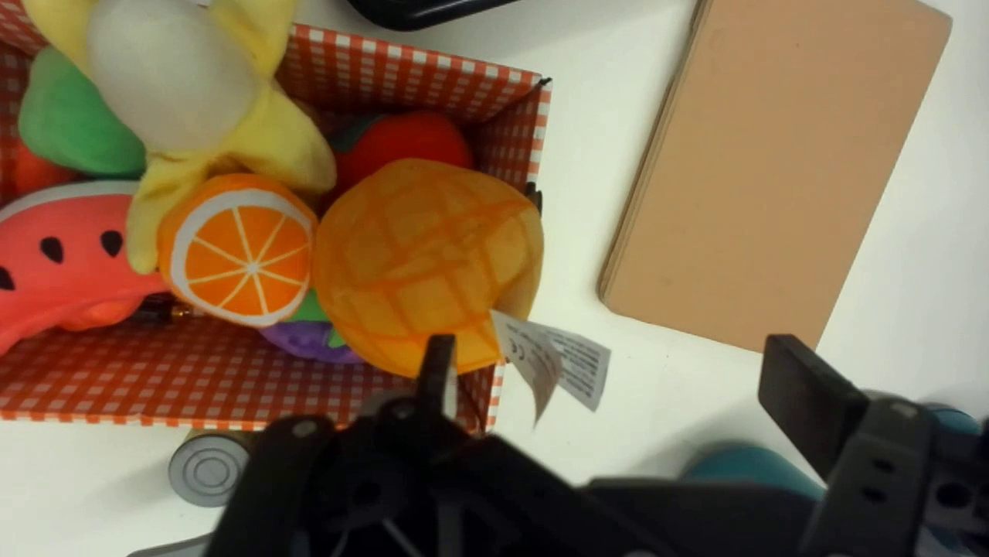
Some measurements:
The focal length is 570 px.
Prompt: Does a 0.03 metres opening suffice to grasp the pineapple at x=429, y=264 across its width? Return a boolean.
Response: False

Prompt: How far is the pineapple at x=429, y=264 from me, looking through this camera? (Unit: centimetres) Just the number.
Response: 17.9

